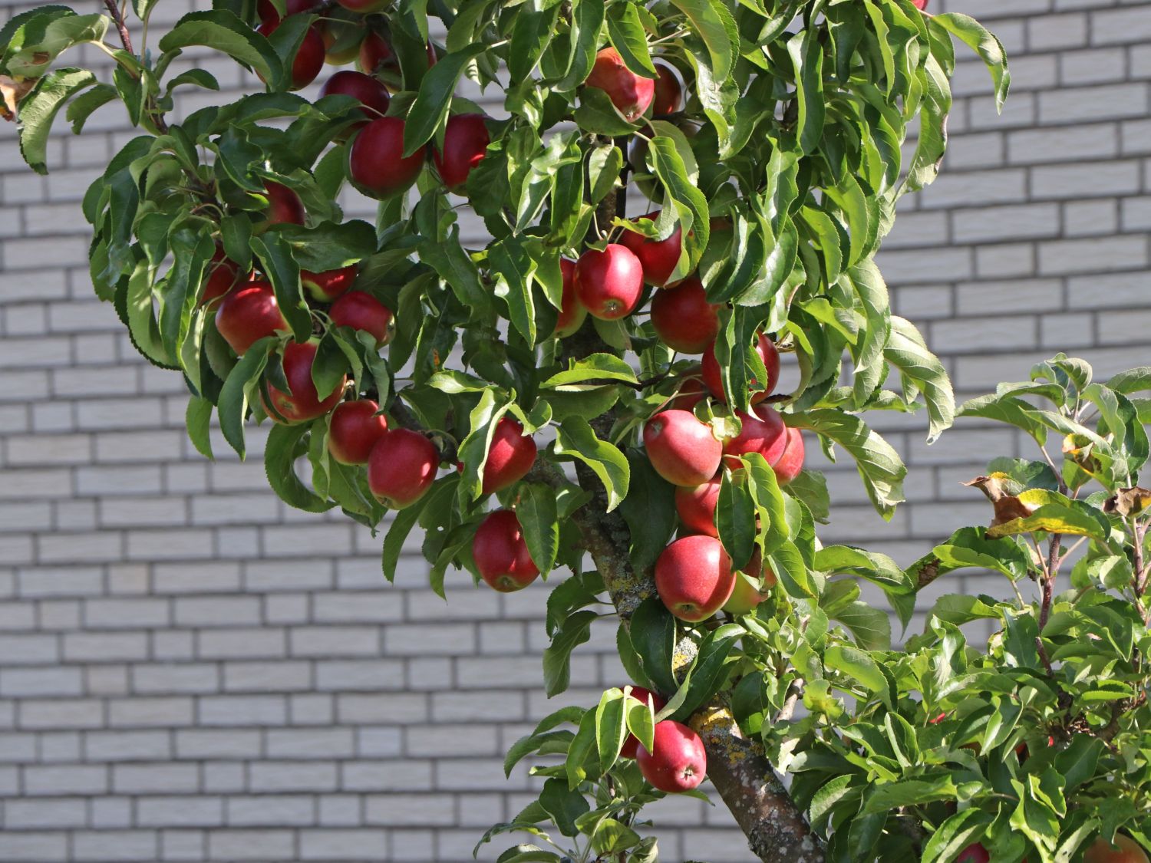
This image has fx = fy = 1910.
How far is it from the ripe red apple located at (694, 577) over to the green leaf located at (225, 41) in metres? Just the number. -> 0.54
From the camera, how far is the surface at (1148, 557) in metres? Just the number. -> 1.59
I want to know how far the green leaf located at (225, 41) is from the camera. Report lengths in metres. Just the number. -> 1.45
